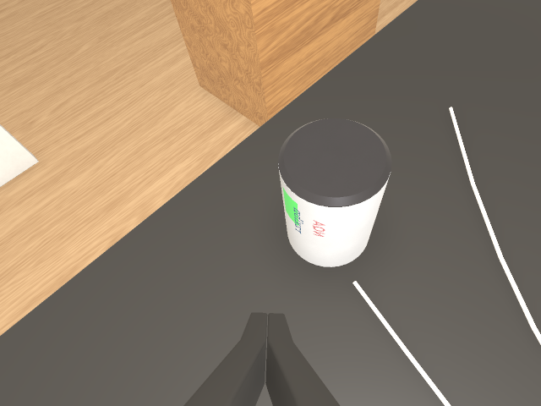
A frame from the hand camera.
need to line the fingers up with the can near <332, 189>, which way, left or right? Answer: right
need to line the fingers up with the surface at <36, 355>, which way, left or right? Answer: left
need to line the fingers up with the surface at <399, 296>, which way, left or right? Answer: right
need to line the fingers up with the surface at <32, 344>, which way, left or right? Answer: left
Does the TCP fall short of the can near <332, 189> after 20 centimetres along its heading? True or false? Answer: false
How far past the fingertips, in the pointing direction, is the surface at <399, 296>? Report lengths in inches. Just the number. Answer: 6.2
